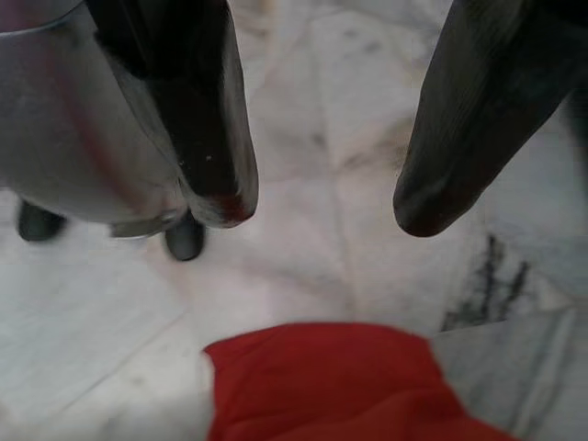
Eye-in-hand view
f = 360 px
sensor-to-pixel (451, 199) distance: 8 cm.
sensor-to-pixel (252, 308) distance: 60 cm.
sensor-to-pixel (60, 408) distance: 55 cm.
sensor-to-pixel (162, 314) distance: 59 cm.
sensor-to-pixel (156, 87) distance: 5 cm.
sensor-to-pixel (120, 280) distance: 59 cm.
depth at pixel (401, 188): 10 cm.
